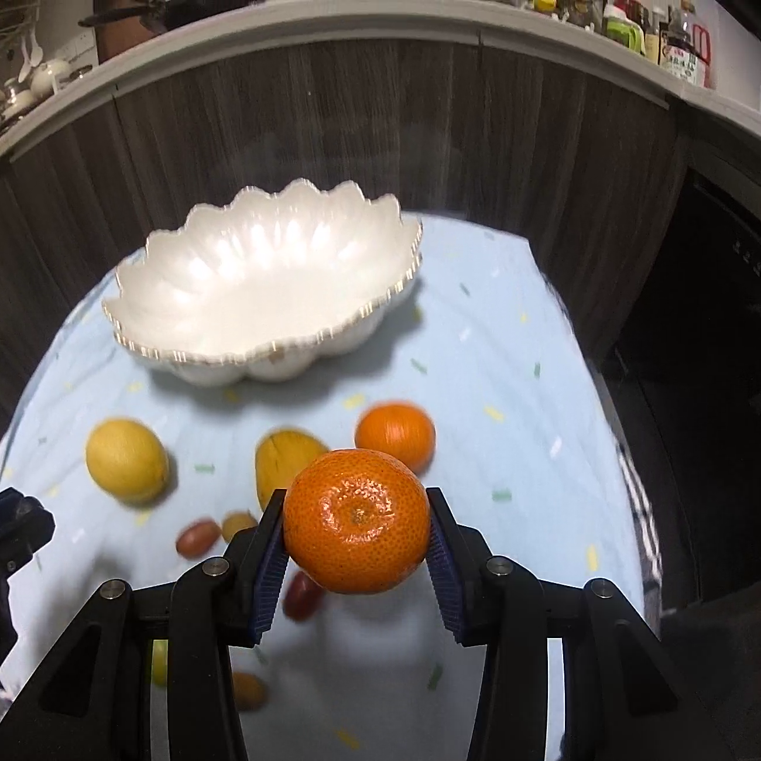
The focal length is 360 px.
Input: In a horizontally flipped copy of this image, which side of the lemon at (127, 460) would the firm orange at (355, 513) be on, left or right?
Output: Left
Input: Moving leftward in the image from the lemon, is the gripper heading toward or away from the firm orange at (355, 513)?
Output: Away from
